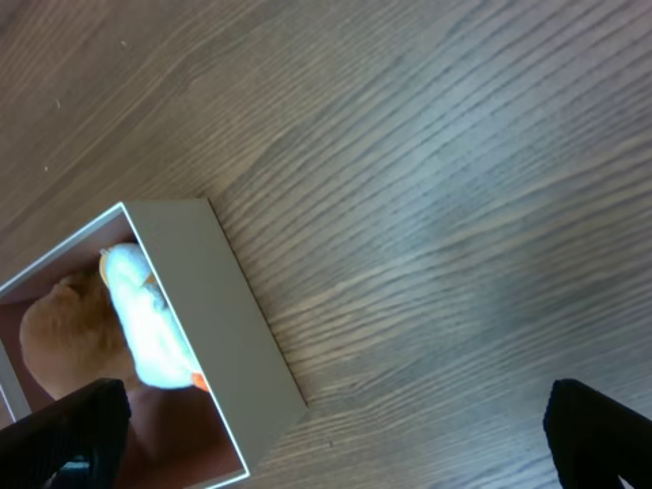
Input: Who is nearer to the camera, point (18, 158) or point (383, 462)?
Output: Point (383, 462).
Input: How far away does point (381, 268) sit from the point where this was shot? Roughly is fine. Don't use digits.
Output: Thirty-two centimetres.
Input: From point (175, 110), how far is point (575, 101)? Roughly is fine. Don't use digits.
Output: Thirty centimetres.
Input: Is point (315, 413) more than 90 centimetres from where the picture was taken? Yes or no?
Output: No.
